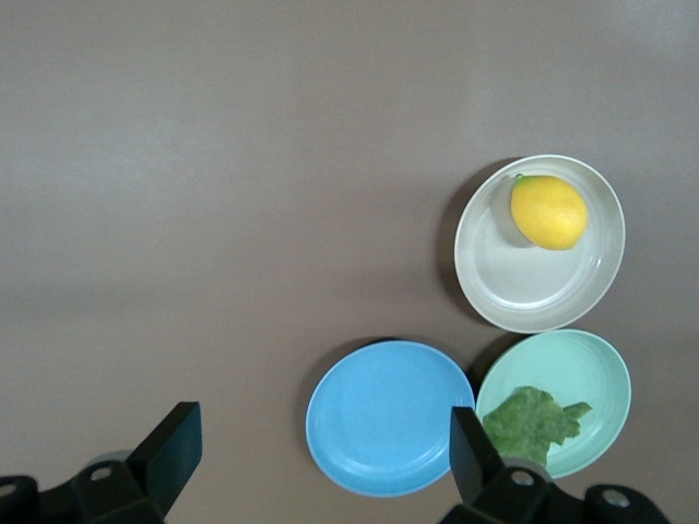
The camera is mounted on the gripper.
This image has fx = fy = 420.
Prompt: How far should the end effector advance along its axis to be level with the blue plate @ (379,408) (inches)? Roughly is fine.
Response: 13 in.

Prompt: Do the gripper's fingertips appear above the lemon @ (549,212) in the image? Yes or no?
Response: No.

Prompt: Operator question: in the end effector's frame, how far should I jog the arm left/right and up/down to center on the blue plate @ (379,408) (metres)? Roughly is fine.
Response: 0.04 m to the right and 0.14 m down.

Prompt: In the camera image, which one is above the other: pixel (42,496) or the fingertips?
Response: The fingertips.

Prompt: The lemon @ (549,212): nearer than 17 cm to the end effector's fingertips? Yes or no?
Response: No.

